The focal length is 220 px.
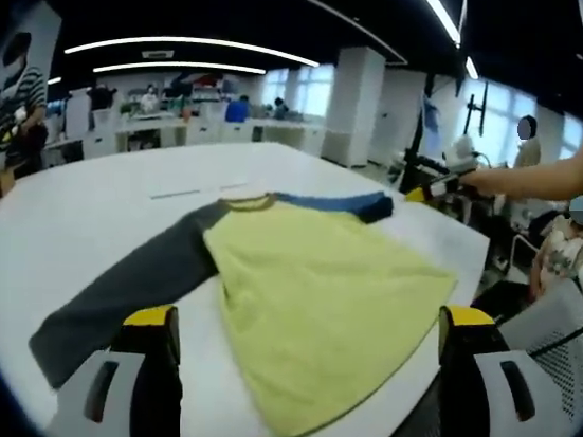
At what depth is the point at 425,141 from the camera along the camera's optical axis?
0.80m

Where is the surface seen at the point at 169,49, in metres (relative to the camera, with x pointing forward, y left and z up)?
(3.475, 2.896, 3.840)

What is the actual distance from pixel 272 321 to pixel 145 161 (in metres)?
0.81

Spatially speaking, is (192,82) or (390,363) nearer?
(390,363)

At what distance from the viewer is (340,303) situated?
0.869 feet

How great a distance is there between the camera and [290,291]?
0.906ft

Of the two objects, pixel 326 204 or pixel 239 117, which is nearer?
pixel 326 204

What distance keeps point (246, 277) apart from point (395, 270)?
23.4 cm

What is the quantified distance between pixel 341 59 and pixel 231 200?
15.062ft

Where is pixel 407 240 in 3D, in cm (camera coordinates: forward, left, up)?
(42.7, -24.4, -4.8)

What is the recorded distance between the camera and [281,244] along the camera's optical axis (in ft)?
1.19

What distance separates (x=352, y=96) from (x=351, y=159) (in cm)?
124.2

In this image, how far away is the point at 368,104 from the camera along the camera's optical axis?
3789mm

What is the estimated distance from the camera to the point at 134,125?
72.95 inches

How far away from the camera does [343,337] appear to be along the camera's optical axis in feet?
0.72

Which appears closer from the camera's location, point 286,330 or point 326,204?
point 286,330

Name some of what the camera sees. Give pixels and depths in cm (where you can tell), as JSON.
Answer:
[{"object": "white table", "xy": [87, 208]}, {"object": "mesh chair", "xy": [561, 332]}, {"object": "dark grey sleeve", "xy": [134, 293], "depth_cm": 21.9}, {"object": "blue sleeve", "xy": [341, 203], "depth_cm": 52.7}]

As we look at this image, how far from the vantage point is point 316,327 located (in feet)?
0.75
